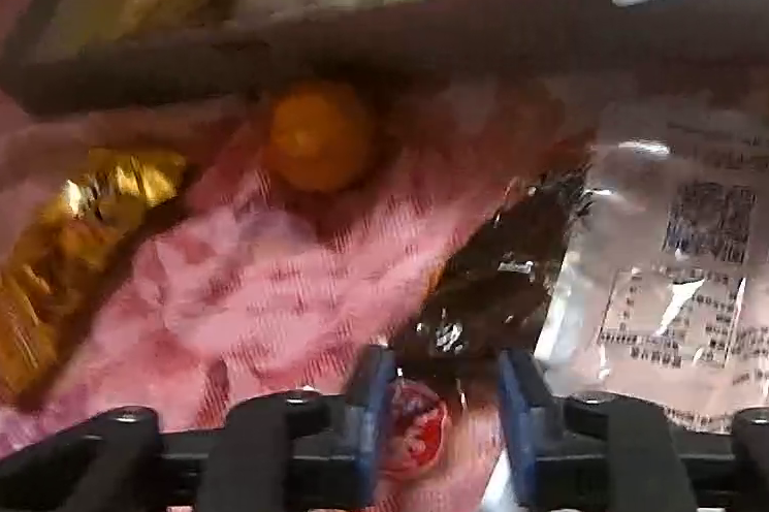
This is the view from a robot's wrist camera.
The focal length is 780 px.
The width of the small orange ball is 3cm.
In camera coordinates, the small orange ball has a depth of 22cm.
